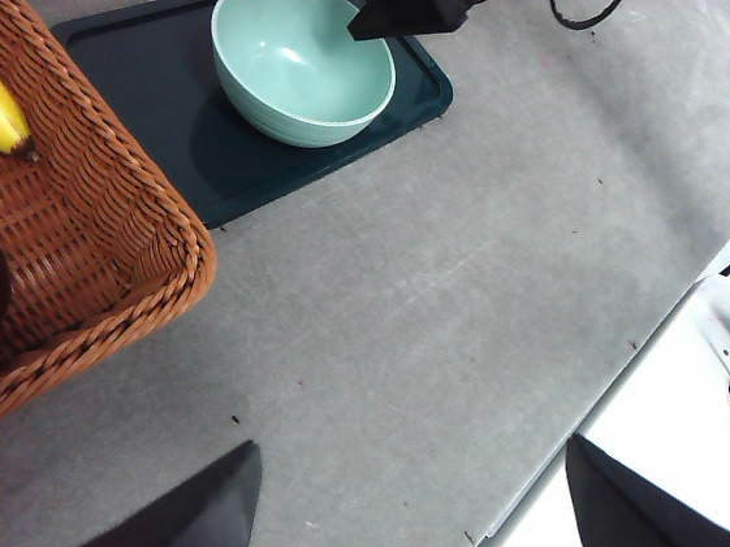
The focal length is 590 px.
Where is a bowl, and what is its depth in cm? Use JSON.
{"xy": [303, 72], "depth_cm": 44.1}
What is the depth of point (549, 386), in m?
0.437
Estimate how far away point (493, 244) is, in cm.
46.7
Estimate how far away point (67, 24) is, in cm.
37.8
